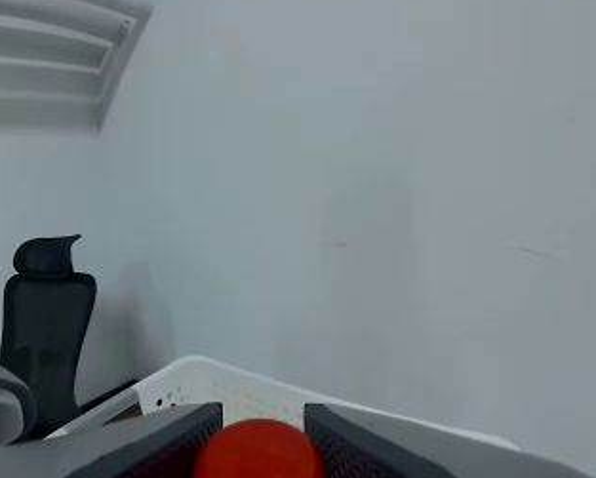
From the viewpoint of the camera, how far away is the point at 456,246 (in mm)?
624

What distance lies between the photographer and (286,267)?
0.844m

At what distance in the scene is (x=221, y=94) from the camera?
2.848ft

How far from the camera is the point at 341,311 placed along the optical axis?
30.63 inches

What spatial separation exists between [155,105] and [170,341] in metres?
1.039

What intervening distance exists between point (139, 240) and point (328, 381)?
998 mm

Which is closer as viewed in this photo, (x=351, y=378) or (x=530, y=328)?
(x=530, y=328)

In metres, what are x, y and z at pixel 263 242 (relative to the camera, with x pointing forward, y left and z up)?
(0.871, 0.104, -0.012)

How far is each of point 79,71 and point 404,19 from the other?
1.526 metres

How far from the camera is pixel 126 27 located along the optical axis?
105.2cm

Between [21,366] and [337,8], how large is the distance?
152.8cm

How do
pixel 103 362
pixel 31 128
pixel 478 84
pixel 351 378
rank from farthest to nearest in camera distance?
pixel 103 362 > pixel 31 128 > pixel 351 378 > pixel 478 84

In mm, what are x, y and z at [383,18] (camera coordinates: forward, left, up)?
(612, -218, 540)

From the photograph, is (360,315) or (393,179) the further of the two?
(360,315)

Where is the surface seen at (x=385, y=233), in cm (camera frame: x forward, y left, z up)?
(69.7, -21.4, 1.5)

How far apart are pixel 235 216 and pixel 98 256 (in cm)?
108.5

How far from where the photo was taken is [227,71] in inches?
33.20

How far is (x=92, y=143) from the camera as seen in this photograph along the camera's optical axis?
126.4cm

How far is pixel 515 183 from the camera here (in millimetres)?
547

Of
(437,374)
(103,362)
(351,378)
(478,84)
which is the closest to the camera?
(478,84)

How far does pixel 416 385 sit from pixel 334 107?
75.7 cm

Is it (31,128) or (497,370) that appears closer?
(497,370)

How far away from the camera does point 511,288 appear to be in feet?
1.879
